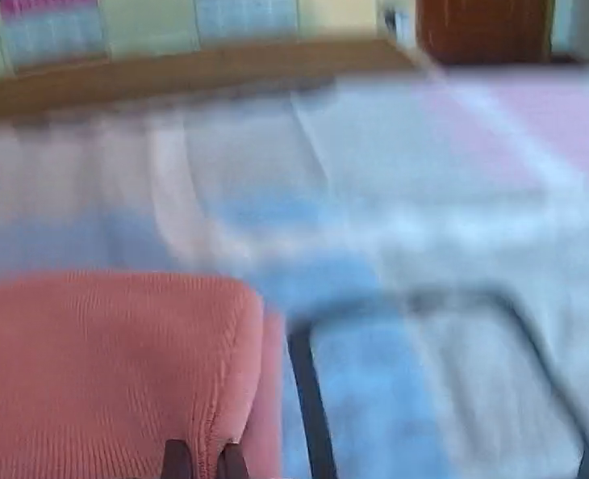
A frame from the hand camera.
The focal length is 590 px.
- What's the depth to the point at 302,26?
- about 236.6 centimeters
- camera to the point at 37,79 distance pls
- about 172.8 centimeters
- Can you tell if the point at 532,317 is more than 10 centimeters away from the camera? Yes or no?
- yes
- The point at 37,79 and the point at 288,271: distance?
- about 173.4 centimeters
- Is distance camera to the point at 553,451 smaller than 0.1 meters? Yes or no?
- no
